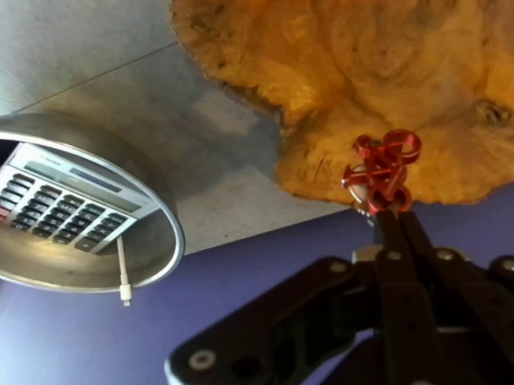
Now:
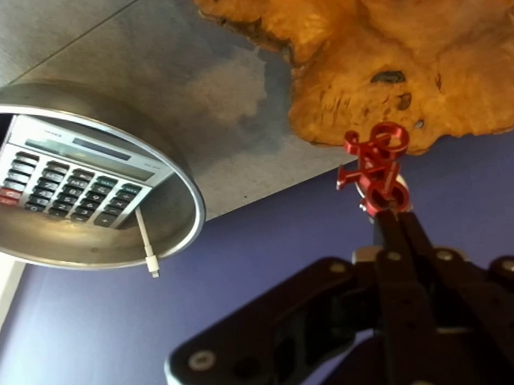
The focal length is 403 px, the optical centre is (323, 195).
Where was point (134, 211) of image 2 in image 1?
[116, 239]
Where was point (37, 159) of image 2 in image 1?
[32, 182]
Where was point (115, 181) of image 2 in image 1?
[103, 210]
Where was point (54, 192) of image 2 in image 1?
[42, 214]
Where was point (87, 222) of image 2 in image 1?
[68, 245]
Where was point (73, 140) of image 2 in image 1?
[71, 170]
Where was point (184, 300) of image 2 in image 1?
[151, 333]
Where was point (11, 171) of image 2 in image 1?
[5, 190]
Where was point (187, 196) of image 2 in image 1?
[168, 231]
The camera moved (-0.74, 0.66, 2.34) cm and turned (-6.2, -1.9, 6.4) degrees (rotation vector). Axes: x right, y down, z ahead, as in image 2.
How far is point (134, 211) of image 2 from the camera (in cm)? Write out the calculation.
Same point in image 1: (116, 239)
Lens distortion: small
With the camera's turn undone = (116, 239) rotated by (6.2, 1.9, -6.4) degrees = (138, 216)
Shift in y = 216 - 211 = 5 px, too small to triangulate
Depth by eye ≈ 37.4 cm
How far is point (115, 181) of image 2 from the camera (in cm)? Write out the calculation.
Same point in image 1: (103, 210)
Lens distortion: small
With the camera's turn undone = (103, 210) rotated by (6.2, 1.9, -6.4) degrees = (121, 190)
Shift in y = 190 - 181 = 9 px, too small to triangulate
Depth by eye ≈ 31.6 cm
